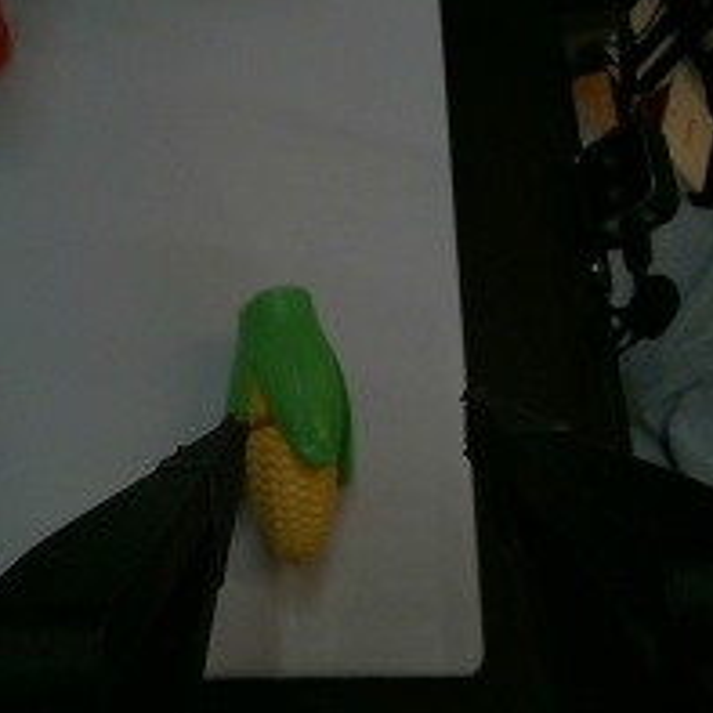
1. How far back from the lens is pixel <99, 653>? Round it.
0.07 m
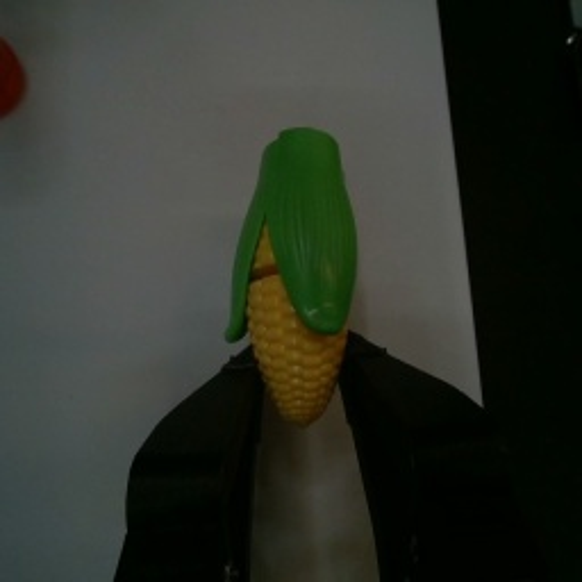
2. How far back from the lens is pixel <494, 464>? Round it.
0.07 m
